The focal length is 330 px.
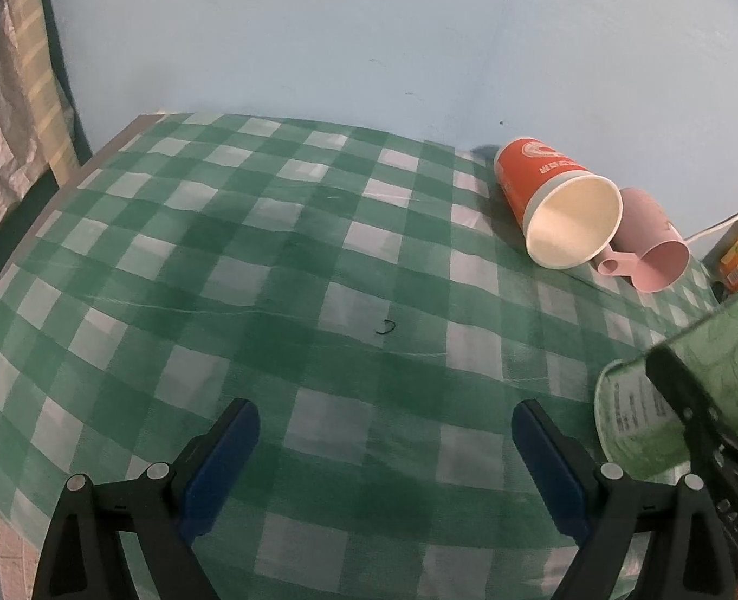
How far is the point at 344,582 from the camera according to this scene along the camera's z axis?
10.0cm

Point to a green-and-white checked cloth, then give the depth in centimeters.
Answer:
[331,278], 18.8 centimeters

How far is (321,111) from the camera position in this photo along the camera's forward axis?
0.298 metres

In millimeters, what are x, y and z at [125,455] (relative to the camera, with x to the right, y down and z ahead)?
(-112, 69, 110)

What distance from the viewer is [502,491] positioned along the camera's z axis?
0.435 feet

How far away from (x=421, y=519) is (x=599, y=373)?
0.513 ft

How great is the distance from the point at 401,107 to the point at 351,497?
323 mm

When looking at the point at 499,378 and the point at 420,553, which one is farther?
the point at 499,378

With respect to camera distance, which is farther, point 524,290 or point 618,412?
point 524,290

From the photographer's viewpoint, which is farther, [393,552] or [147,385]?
[147,385]

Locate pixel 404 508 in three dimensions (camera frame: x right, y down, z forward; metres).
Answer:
(0.015, 0.090, 0.124)

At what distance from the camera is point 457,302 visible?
0.196 m

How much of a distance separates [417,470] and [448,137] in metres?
0.308

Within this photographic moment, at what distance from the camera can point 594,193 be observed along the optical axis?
0.663 feet

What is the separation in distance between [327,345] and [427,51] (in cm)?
27.0

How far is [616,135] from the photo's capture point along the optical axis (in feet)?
0.863

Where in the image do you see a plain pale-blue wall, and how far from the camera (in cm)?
[386,28], 22.4 cm

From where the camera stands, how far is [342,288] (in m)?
0.185

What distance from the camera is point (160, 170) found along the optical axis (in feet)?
0.729
